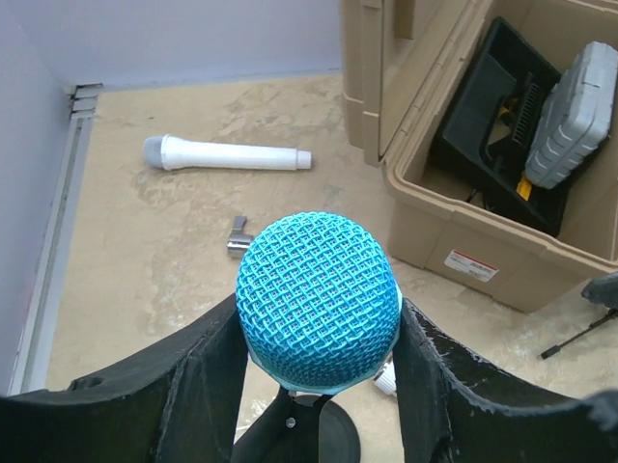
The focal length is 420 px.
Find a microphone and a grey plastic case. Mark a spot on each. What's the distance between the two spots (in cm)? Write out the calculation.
Microphone: pixel (172, 153), depth ≈ 56.6 cm
Grey plastic case: pixel (575, 113), depth ≈ 47.5 cm
Gap in the image plane ≈ 50.4 cm
Depth gap = 56.6 - 47.5 = 9.1 cm
Straight-line distance = √(gap in the image plane² + depth gap²) = √(50.4² + 9.1²) = 51.2 cm
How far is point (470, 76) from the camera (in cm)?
54.2
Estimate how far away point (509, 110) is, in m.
0.612
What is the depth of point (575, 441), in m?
0.040
